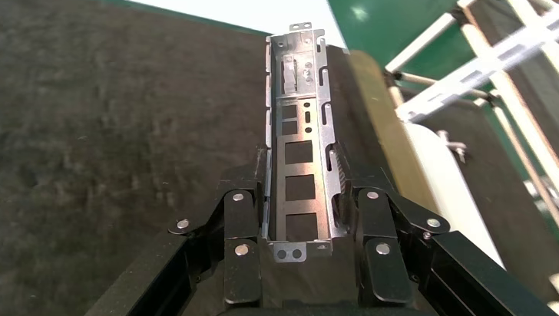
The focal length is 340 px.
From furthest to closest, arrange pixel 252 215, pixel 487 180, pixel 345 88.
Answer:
pixel 487 180 > pixel 345 88 > pixel 252 215

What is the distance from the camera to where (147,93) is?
20.6 cm

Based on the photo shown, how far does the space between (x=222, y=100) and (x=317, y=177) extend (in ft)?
0.358

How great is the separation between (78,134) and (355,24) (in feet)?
4.768

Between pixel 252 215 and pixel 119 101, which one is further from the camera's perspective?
pixel 119 101

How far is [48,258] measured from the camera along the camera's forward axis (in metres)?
0.145

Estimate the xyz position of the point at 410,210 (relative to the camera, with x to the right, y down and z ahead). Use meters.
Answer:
(0.044, 0.018, 0.113)

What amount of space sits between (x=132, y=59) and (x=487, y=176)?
1598 mm

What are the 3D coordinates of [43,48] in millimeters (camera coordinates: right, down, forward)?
(-132, -61, 184)

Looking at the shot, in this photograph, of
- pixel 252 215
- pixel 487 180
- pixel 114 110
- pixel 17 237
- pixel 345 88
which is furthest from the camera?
pixel 487 180

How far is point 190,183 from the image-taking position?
19.6 centimetres

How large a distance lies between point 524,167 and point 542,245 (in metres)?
0.361

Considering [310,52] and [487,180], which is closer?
[310,52]

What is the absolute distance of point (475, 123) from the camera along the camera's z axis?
152.0cm

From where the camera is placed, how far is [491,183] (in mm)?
1439

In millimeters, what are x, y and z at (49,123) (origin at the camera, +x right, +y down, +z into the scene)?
(-117, -18, 168)

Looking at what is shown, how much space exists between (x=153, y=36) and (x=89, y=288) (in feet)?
0.535

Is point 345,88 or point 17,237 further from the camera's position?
point 345,88

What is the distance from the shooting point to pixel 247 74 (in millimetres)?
261

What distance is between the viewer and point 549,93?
2.515ft

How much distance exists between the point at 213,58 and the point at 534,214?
71.94 inches

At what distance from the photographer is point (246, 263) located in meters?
0.090

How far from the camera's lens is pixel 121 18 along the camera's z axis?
22.0 centimetres
